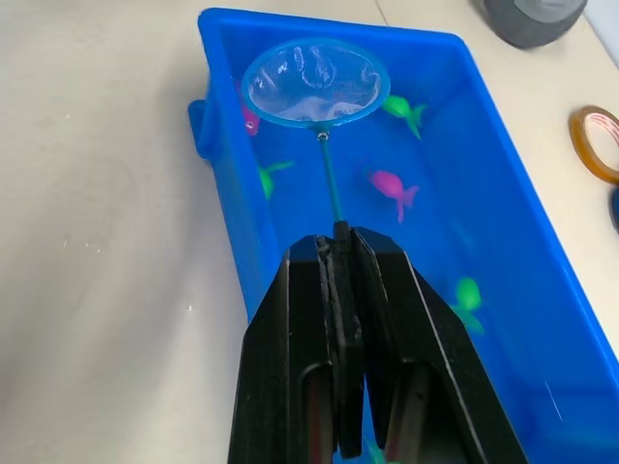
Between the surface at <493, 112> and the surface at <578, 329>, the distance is 15.3 centimetres.
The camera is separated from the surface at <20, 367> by 17.9 centimetres.
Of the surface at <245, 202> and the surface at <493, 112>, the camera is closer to the surface at <245, 202>.
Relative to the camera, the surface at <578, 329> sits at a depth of 23.2 centimetres.
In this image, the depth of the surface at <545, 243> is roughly 24.2 centimetres.
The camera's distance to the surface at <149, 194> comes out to 22.9 centimetres.
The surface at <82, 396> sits 18.3 centimetres from the camera.
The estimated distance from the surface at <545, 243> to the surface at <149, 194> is 25.2 centimetres.
